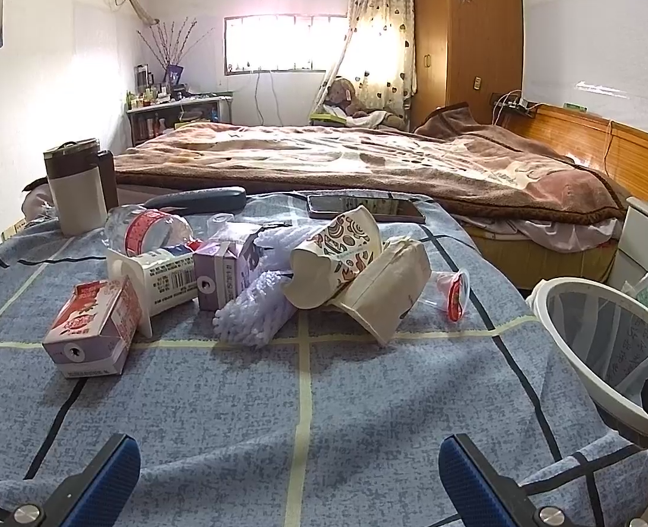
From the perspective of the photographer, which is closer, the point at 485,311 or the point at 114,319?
the point at 114,319

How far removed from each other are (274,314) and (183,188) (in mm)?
638

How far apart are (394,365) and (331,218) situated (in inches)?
10.90

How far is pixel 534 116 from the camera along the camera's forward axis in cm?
177.2

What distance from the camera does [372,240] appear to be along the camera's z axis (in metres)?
0.280

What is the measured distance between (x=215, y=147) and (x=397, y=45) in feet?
6.566

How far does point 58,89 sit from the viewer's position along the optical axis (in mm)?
1422

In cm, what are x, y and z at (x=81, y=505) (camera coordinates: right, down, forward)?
(-5.5, 5.3, 5.6)

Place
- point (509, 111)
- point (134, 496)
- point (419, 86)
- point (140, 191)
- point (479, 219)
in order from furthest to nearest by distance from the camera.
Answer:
point (419, 86)
point (509, 111)
point (479, 219)
point (140, 191)
point (134, 496)

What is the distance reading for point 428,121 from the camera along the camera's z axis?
2.104 m

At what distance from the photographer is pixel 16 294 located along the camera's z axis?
0.954 feet

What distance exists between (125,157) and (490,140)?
1.677m

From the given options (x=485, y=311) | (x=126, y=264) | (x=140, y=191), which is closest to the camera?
(x=126, y=264)

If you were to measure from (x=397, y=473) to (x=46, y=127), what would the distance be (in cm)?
204.5

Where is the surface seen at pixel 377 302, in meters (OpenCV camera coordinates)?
(0.036, 0.026, 0.248)

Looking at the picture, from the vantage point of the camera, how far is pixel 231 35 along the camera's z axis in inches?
97.27

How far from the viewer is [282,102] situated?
9.025 feet

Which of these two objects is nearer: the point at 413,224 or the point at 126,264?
the point at 126,264

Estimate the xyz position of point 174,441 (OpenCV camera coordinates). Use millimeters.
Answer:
(-79, 92, 165)

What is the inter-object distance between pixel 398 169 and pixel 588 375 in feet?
3.148

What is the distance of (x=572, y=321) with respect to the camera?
1.246 feet

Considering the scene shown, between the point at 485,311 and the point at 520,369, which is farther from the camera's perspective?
the point at 485,311

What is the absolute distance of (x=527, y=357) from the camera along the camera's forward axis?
0.240 meters
